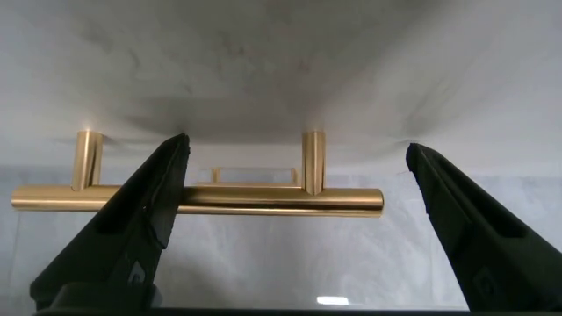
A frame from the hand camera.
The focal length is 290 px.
### Estimate the camera's range to pixel column 225, row 254. Measure in mm. A rough figure will do.
Approx. 497 millimeters

### What's the camera depth reading for pixel column 247, row 240? Measure in mm. A rough figure will do.
Approx. 498 millimeters

### What distance is pixel column 18, row 234 from the camera at? Measure in mm. A rough figure will do.
Approx. 517 millimeters

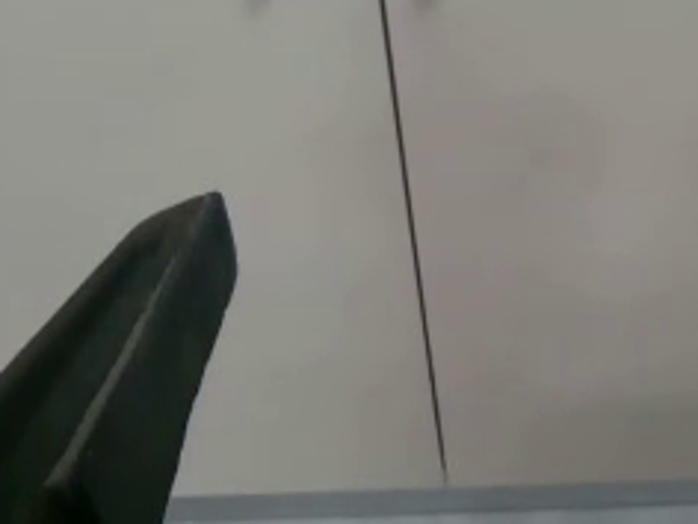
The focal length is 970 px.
### Estimate the camera's range to pixel column 199, row 149. Measure in mm. A rough figure will do.
Approx. 512 millimeters

### What's the camera depth reading for pixel column 433, row 48? Measure in mm. A rough figure will do.
Approx. 457 millimeters

### What distance is pixel column 344, row 39 from the camera at? Measure in mm. A rough figure will do.
Approx. 460 millimeters

